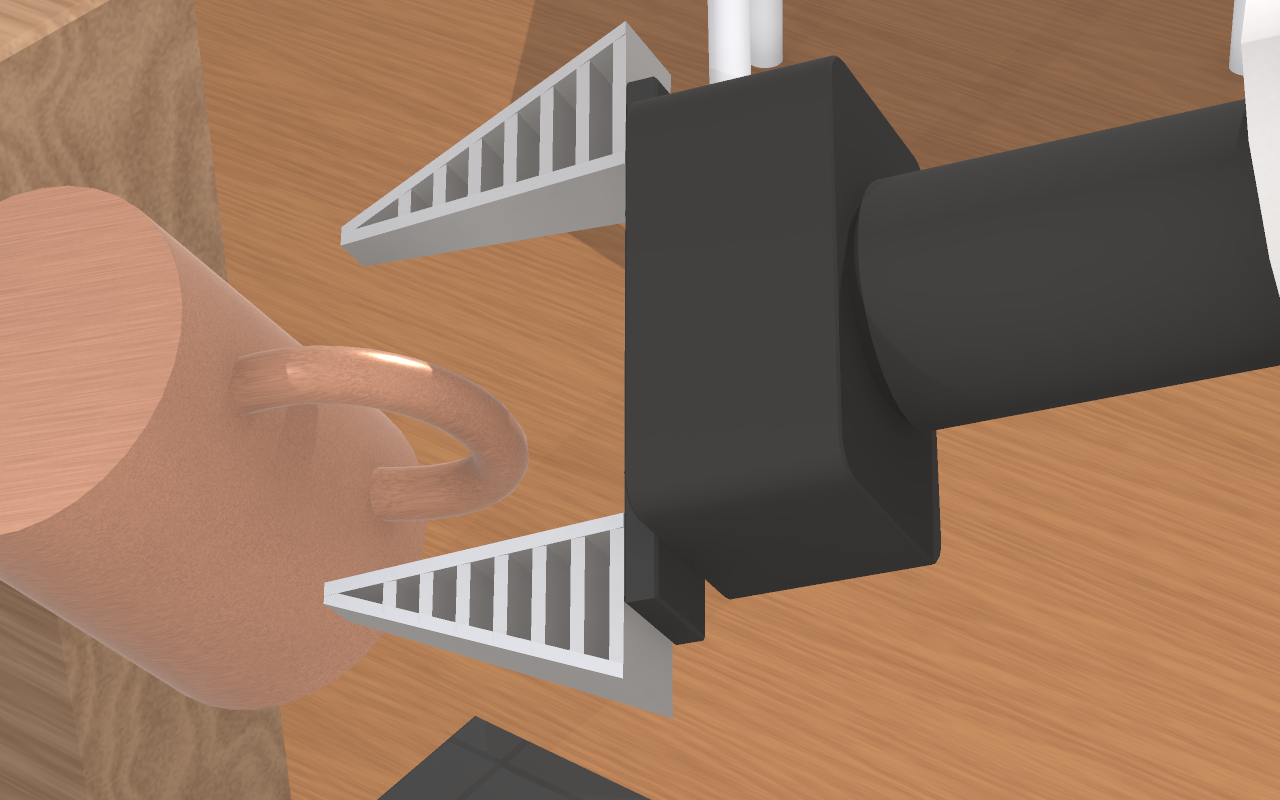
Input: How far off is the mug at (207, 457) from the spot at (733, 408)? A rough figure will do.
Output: roughly 0.1 m
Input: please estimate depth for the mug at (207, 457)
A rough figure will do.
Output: The depth is 0.6 m.
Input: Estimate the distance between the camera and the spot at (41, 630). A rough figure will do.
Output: The spot at (41, 630) sits about 1.6 m away.
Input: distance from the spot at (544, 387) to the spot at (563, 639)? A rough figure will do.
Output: The distance is about 1.7 m.
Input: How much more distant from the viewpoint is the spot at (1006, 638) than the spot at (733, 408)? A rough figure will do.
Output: The gap is 1.5 m.
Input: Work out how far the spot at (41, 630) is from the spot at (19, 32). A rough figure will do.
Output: About 0.3 m apart.
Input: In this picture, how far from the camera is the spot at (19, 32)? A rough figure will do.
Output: Depth: 1.4 m.
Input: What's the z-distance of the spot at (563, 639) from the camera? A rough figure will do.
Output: I'd say 0.5 m.
